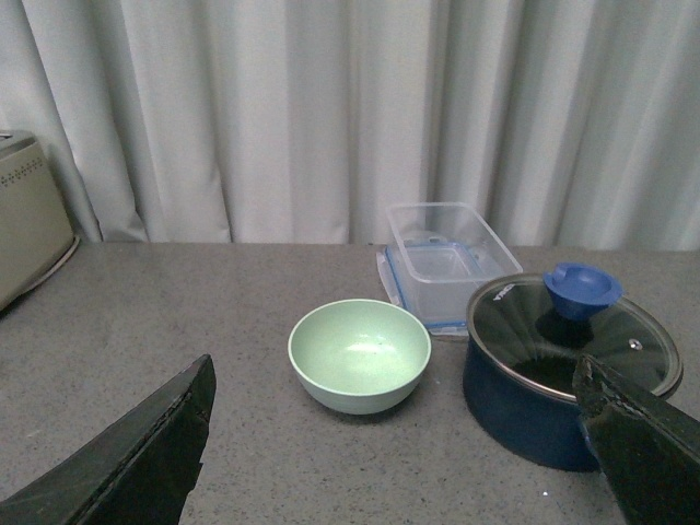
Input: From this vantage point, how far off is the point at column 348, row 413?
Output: Maybe 403 millimeters.
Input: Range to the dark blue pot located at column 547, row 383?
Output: That's 313 millimeters.
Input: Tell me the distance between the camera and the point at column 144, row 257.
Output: Estimated at 663 millimeters.
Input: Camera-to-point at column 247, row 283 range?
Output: Close to 601 millimeters.
